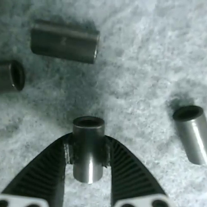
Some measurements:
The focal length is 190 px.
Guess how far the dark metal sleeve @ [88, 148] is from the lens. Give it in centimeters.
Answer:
Approx. 10.4 centimeters
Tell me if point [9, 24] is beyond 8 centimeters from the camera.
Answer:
Yes
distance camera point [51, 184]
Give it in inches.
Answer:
Approx. 3.3 inches
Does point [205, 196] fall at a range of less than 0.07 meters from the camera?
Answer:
No
